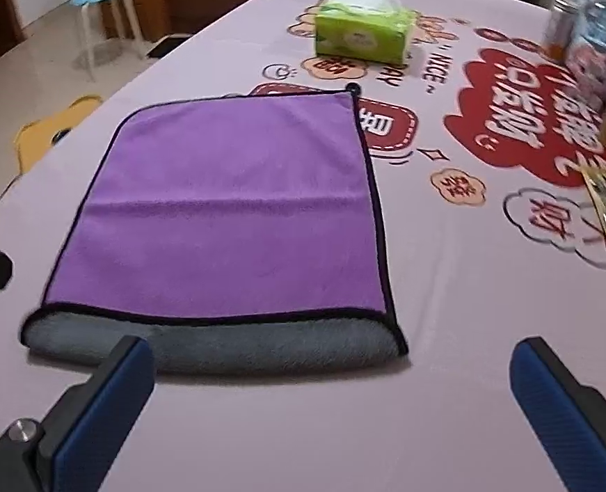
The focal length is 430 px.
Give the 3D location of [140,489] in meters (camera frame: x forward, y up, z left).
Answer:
(0.237, -0.164, 0.111)

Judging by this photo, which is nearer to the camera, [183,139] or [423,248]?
[423,248]

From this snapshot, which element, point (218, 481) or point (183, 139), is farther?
point (183, 139)

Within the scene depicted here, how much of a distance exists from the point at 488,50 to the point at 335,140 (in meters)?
0.388

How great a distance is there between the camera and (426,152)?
44.1cm

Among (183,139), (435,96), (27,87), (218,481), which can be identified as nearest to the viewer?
(218,481)

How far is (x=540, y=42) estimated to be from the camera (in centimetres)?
65.6

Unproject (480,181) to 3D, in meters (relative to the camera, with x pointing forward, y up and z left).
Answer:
(0.412, 0.066, -0.184)

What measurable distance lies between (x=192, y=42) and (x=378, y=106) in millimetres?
345

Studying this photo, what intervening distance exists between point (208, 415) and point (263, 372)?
5.0cm

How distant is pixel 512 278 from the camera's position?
13.24 inches

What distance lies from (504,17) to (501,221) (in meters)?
0.620

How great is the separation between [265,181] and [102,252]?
0.169 m

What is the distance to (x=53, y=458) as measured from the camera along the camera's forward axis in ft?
0.215

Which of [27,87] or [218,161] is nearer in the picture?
[218,161]

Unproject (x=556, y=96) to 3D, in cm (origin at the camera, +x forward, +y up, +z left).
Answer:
(52.7, 22.0, -37.9)

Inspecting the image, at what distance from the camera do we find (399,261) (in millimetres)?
351

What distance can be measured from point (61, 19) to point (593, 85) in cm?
373.7

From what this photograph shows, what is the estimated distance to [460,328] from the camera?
31.0 centimetres

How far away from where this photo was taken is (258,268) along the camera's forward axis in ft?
1.131

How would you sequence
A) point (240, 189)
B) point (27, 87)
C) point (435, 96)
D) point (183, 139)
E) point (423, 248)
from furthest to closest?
1. point (27, 87)
2. point (435, 96)
3. point (183, 139)
4. point (240, 189)
5. point (423, 248)

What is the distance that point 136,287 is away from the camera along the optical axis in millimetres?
333

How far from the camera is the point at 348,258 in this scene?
349 mm
